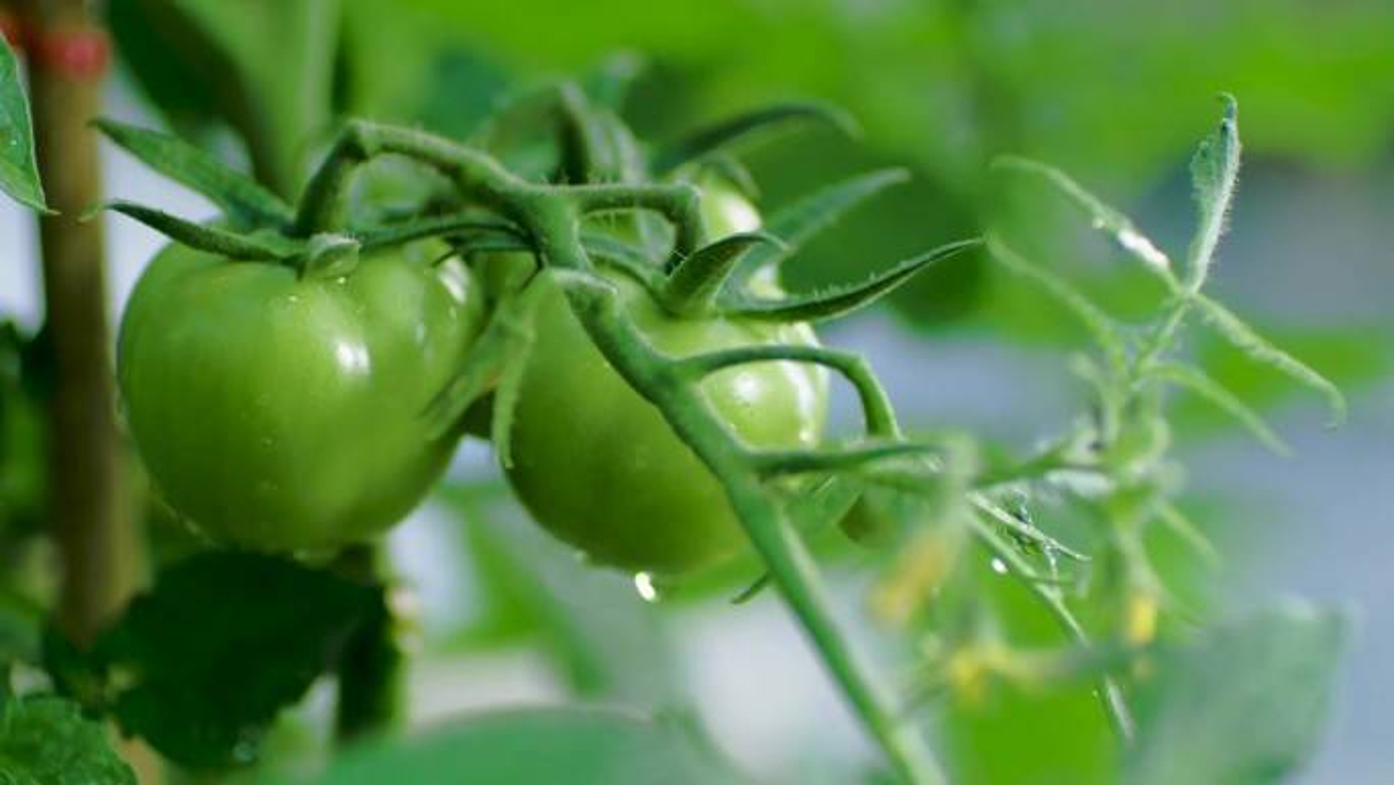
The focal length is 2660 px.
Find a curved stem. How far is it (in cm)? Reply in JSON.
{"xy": [816, 355], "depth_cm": 38.5}
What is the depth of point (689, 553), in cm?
45.7
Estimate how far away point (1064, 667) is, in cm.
32.8
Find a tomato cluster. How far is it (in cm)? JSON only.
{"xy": [388, 345], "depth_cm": 44.5}
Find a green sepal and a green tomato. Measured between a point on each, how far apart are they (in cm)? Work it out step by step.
Green sepal: at (840, 294), depth ≈ 41.5 cm
Green tomato: at (632, 443), depth ≈ 43.8 cm
Offset across the image ≈ 4.1 cm
Depth offset = 43.8 - 41.5 = 2.3 cm
Distance = √(offset across the image² + depth offset²) = √(4.1² + 2.3²) = 4.7 cm
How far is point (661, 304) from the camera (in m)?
0.43
